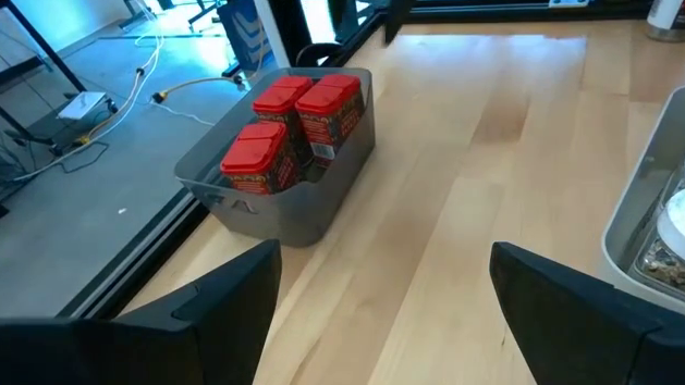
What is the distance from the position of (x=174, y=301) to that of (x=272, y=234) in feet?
0.876

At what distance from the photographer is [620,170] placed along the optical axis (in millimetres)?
318

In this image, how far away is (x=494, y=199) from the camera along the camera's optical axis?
0.327 metres

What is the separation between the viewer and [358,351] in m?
0.259

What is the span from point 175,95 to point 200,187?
2.834 meters

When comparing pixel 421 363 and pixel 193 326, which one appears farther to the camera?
pixel 421 363

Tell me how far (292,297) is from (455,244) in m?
0.148

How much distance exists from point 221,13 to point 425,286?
2940 millimetres

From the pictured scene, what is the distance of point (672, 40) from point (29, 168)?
330.6cm

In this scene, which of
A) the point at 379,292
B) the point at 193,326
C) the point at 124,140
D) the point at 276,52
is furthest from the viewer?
the point at 124,140

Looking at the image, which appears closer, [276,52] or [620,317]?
[620,317]

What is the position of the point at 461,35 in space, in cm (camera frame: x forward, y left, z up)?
(56.7, -19.1, 25.4)

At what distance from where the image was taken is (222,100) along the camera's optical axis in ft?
8.368

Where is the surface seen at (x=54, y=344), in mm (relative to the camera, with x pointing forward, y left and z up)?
(36, 29, -15)

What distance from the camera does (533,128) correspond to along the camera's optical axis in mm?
380

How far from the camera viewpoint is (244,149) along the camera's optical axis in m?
0.320

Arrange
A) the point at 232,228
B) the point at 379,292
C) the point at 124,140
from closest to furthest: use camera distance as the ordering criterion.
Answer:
the point at 379,292
the point at 232,228
the point at 124,140

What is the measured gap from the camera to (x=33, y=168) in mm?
2462

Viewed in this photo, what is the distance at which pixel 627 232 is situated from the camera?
0.209 meters

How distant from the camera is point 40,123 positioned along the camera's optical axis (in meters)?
2.728

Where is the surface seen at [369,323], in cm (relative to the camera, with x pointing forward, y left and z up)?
(27.2, -2.1, -10.2)

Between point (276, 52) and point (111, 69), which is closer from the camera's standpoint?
point (276, 52)

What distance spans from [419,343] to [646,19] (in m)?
0.548
